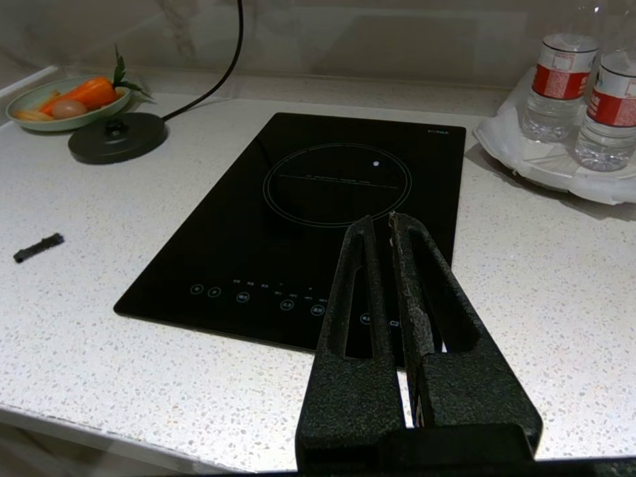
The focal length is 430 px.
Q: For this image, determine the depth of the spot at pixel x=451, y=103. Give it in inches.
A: 26.5 in
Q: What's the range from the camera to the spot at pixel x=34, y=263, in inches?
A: 19.9 in
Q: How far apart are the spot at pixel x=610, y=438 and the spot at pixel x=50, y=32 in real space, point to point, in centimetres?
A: 104.2 cm
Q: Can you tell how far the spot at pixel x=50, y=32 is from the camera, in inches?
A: 33.1 in
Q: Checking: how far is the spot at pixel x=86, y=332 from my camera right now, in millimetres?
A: 424 mm
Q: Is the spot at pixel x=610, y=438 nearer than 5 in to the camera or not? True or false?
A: False
